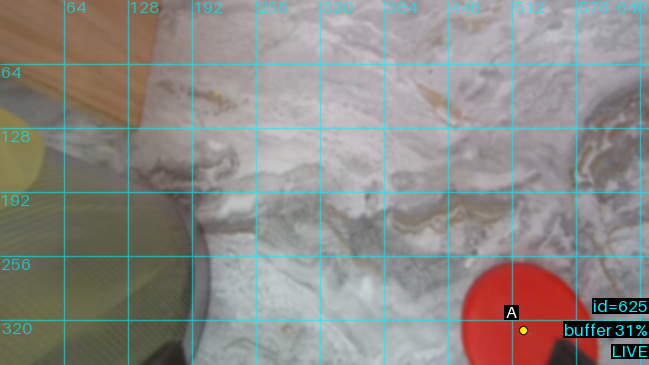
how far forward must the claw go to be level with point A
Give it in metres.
0.073 m
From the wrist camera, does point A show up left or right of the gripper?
Right
